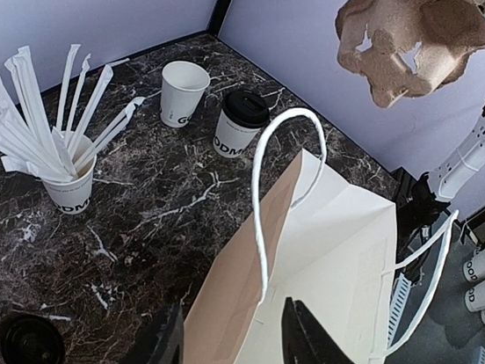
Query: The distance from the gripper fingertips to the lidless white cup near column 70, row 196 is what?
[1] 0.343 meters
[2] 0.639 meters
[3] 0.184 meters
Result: 1
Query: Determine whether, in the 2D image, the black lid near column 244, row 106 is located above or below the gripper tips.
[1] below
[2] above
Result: 2
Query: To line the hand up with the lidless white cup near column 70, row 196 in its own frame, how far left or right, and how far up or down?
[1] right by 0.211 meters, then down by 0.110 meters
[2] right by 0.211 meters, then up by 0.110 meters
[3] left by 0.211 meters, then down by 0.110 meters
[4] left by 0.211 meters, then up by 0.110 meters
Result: 3
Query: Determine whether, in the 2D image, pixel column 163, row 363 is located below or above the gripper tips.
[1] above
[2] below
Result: 2
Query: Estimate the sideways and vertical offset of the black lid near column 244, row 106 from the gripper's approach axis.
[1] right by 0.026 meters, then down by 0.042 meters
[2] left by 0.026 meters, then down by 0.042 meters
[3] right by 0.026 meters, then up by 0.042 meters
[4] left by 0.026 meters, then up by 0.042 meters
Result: 1
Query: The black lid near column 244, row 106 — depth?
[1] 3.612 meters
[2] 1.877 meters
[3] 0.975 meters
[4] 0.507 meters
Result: 4
